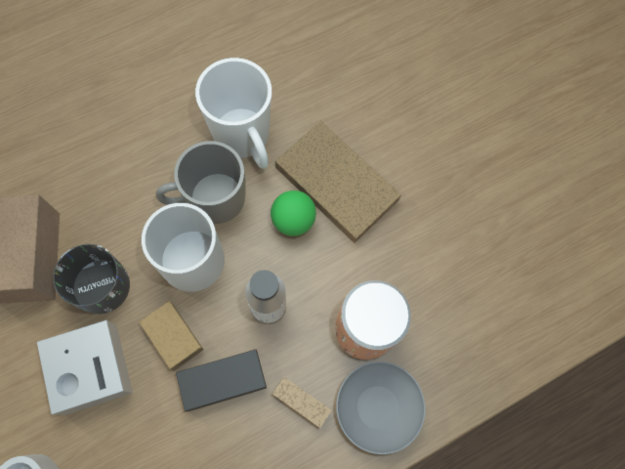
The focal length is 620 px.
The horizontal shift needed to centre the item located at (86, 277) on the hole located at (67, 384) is 4.8 in.
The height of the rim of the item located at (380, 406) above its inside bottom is 0.9 in.
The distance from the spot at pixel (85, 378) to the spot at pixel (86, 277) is 5.2 in.
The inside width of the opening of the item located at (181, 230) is 2.9 in.
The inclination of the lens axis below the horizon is 73 deg.
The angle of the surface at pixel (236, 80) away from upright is 4 deg.
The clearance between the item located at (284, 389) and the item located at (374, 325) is 2.6 in.
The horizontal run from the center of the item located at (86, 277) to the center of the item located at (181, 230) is 4.5 in.
